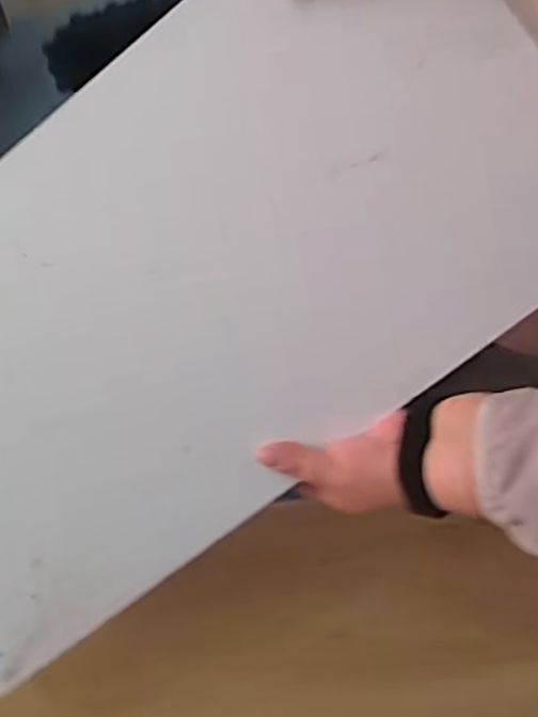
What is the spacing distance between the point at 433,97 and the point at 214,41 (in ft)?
0.48

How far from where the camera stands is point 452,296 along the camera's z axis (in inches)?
19.21

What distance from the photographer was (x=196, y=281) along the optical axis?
18.70 inches

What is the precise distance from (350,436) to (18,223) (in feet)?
0.90

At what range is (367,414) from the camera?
50.9cm

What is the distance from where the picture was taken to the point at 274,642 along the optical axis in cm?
70.2

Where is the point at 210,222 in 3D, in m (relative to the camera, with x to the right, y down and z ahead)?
(-0.040, -0.095, 0.459)

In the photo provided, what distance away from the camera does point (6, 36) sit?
0.86 metres

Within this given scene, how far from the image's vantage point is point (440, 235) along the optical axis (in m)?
0.47

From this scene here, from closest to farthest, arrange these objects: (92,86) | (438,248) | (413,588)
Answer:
1. (92,86)
2. (438,248)
3. (413,588)

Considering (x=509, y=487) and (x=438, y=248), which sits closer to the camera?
(x=509, y=487)

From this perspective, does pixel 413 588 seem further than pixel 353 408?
Yes

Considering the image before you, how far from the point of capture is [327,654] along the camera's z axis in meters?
0.70

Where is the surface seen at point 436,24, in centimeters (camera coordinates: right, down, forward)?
(10.5, -21.3, 42.2)

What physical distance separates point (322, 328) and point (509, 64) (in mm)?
207

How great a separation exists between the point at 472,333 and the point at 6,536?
1.194 ft

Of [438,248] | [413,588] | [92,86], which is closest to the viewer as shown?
[92,86]

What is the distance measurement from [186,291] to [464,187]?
0.645 feet

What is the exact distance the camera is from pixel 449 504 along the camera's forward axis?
0.47 m

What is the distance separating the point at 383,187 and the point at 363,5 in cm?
11.7

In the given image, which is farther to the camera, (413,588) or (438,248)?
(413,588)

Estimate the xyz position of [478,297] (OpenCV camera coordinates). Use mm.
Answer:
(138, -47, 486)

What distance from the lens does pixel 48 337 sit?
1.582ft
